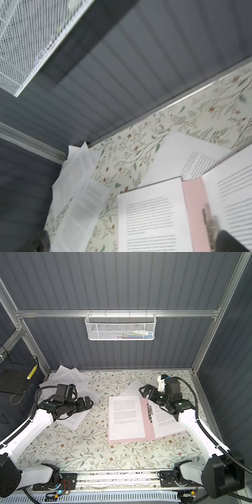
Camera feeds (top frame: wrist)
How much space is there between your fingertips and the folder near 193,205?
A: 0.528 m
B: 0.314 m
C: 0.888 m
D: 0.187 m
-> B
